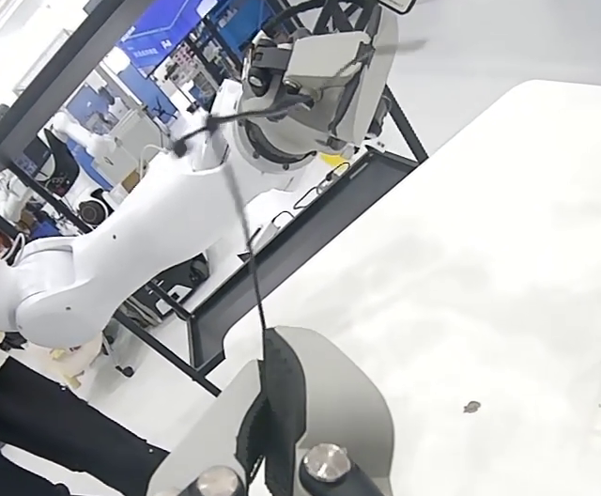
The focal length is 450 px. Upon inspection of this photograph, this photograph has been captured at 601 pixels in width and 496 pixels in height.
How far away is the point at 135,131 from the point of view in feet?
12.00

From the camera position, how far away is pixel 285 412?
0.319ft

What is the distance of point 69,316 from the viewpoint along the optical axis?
1.544 feet

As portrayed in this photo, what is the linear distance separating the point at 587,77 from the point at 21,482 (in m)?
1.92

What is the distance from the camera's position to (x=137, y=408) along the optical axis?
199.4cm

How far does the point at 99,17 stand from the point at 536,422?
1.03 metres

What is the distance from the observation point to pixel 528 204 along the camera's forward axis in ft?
1.68

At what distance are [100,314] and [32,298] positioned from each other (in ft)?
0.23

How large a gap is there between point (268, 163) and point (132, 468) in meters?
0.80

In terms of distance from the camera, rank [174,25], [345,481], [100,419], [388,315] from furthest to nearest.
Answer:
1. [174,25]
2. [100,419]
3. [388,315]
4. [345,481]

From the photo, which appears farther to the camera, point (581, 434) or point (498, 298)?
point (498, 298)

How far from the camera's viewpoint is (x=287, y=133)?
0.34 meters

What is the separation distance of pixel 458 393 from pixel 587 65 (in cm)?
164.6

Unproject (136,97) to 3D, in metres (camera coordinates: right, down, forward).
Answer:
(-1.458, -1.305, 4.140)

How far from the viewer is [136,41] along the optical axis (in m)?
3.98

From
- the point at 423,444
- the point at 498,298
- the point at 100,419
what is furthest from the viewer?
the point at 100,419

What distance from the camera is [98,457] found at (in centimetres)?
85.7

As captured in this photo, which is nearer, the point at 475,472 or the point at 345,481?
the point at 345,481

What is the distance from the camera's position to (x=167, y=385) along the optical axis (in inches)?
77.22

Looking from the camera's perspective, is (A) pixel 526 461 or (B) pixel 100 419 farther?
(B) pixel 100 419

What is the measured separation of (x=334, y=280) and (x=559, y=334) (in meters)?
0.33

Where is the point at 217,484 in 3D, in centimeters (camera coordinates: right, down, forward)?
(-1.5, 4.3, 7.6)

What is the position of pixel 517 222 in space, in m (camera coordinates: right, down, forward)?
(0.231, -0.026, 0.501)
